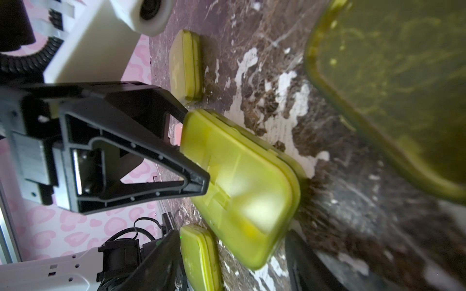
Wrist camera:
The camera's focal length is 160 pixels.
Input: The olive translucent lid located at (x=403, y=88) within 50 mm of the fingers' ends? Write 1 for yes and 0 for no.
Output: 0
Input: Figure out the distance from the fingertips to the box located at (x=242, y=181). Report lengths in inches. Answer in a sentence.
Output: The gap between the jaw tips and the box located at (x=242, y=181) is about 1.2 in.
